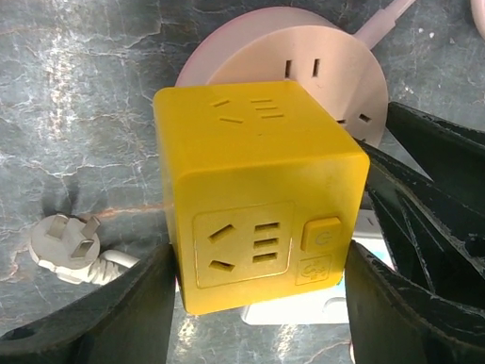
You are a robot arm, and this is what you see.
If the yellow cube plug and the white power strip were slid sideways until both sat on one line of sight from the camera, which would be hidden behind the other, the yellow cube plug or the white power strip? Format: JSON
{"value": "the white power strip"}
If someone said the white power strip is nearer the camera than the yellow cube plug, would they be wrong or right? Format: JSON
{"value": "wrong"}
